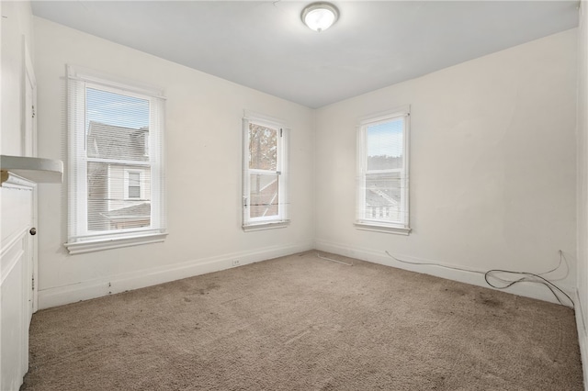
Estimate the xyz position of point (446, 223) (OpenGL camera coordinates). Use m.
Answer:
(1.92, -0.35, -3.36)

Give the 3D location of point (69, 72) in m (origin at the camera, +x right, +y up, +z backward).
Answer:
(-2.15, 1.18, -2.55)

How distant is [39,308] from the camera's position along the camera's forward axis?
240 centimetres

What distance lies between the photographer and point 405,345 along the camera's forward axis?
6.22 ft

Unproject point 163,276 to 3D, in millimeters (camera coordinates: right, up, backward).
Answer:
(-1545, -960, -3137)

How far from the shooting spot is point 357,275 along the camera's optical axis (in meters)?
3.44

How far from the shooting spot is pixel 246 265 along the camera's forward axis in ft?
12.7

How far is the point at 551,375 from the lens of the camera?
1598mm

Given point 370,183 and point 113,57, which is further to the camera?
point 370,183

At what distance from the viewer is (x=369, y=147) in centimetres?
418

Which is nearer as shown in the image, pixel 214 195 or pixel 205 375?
pixel 205 375

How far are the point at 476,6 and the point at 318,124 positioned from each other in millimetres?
2911

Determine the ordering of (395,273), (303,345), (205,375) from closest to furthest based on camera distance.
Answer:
(205,375) < (303,345) < (395,273)

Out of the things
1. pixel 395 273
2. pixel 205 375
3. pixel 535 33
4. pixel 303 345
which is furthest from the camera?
pixel 395 273

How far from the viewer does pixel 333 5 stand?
2.21 meters

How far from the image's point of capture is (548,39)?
2.65 m

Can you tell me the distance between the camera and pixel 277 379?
1.55m

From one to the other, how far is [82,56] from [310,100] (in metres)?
3.03

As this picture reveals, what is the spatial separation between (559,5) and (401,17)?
1.27 m

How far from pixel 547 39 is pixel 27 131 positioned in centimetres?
472

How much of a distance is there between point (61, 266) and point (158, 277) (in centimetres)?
90

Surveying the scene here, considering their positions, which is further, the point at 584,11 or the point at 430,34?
the point at 430,34

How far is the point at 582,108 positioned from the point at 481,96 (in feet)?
3.38
